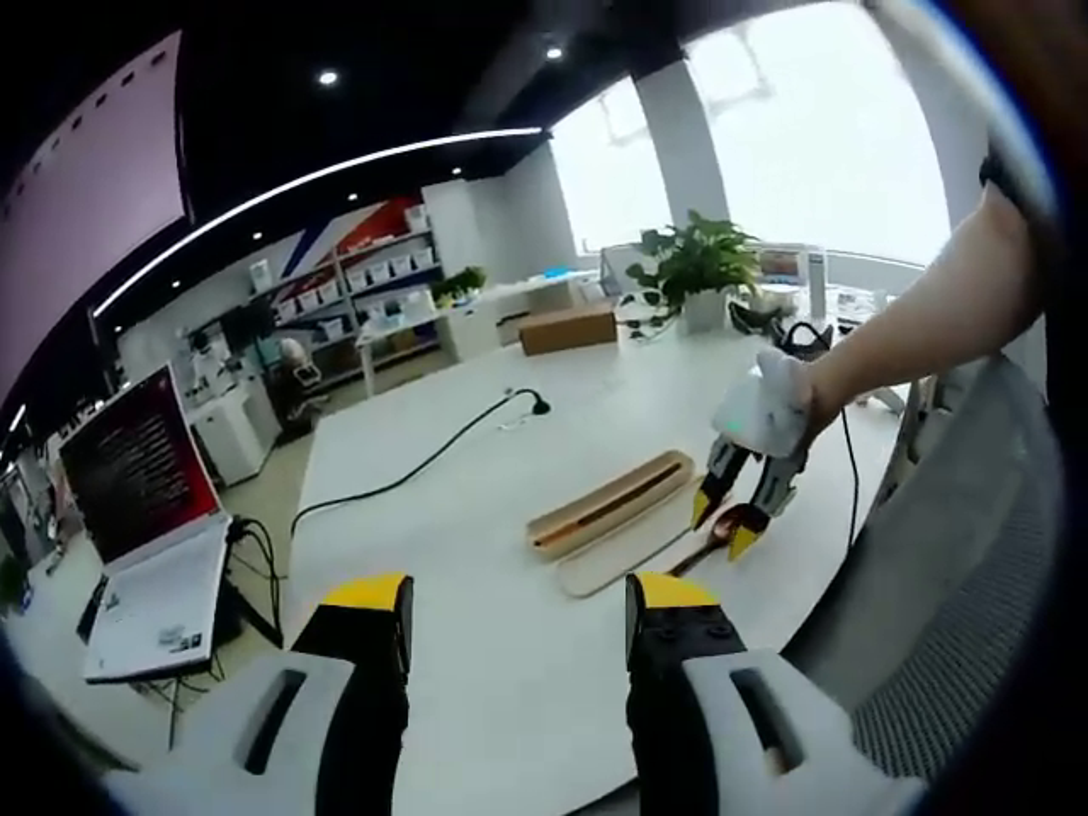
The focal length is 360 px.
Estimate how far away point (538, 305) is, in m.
4.01
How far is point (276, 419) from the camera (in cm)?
378.9
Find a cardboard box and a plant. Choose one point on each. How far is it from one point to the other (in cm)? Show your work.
Cardboard box: pixel (580, 327), depth ≈ 106.6 cm
Plant: pixel (704, 255), depth ≈ 86.6 cm
Gap in the image plane ≈ 39.1 cm
Depth gap = 106.6 − 86.6 = 20.0 cm
Distance = √(gap in the image plane² + depth gap²) = √(39.1² + 20.0²) = 43.9 cm
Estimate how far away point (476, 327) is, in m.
3.11
